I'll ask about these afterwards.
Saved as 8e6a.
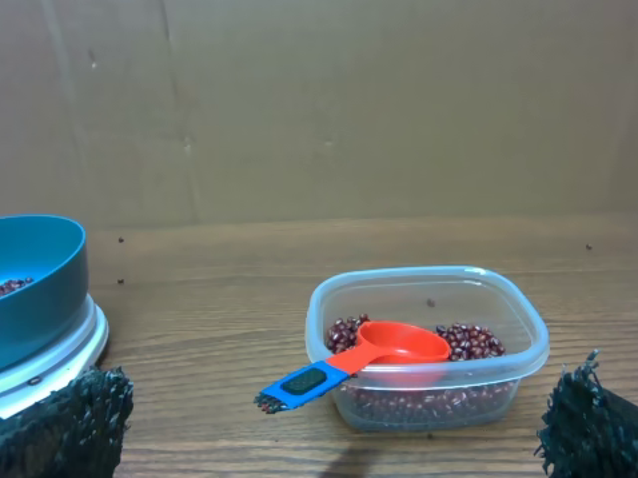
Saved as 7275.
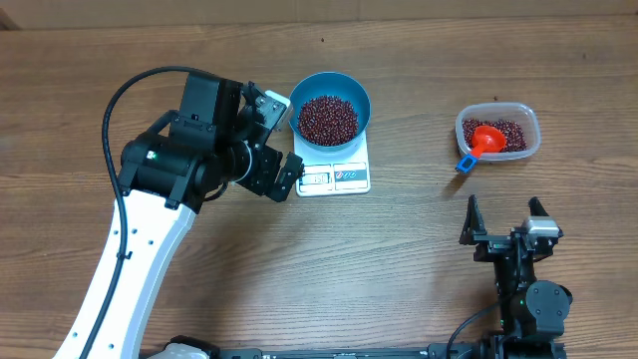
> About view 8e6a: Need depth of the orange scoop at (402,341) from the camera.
Approx. 320 millimeters
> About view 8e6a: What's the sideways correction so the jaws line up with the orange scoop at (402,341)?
Right by 42 millimeters
